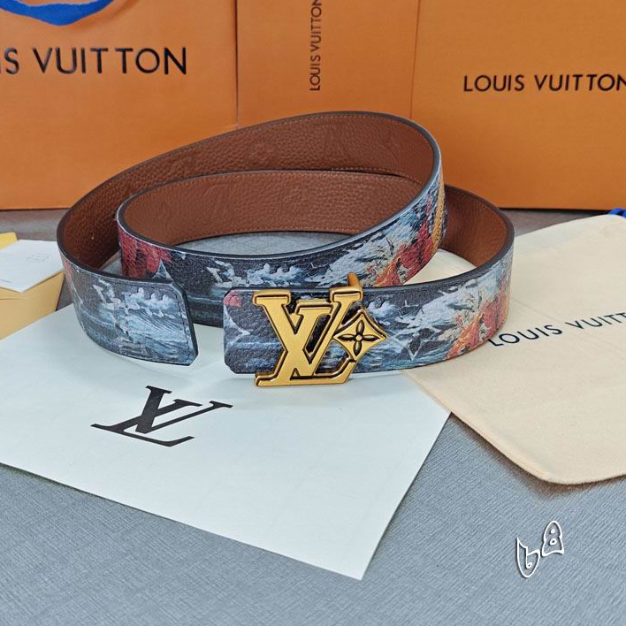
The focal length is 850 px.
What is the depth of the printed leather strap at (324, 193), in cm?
43.7
